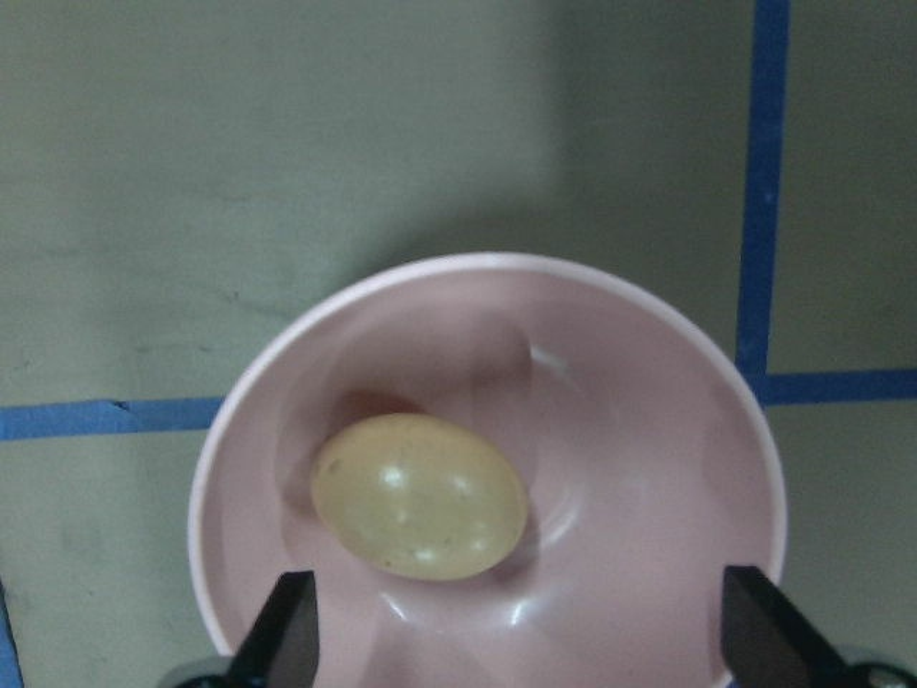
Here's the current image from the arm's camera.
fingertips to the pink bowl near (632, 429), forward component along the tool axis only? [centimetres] Approximately 2.8 cm
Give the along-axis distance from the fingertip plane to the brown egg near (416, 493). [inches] Approximately 0.5 in
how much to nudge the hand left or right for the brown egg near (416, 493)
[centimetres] Left by 2.4 cm
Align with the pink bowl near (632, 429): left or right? Right
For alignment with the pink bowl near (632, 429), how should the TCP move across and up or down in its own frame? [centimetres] Right by 3.5 cm / up by 3.2 cm
